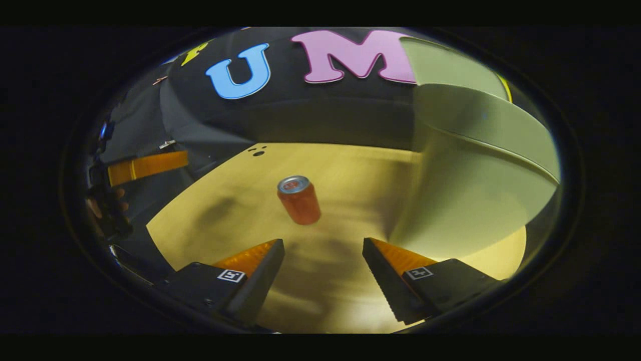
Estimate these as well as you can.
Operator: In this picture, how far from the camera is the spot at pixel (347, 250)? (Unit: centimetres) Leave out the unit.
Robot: 25.3
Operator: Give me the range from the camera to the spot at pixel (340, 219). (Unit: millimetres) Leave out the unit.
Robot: 320
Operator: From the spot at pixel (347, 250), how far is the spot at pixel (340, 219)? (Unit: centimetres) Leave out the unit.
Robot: 8.3
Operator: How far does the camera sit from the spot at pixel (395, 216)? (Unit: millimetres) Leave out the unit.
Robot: 304
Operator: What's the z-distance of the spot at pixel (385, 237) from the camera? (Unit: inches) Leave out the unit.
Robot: 10.4
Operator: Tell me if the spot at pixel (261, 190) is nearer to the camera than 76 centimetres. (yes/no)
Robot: Yes
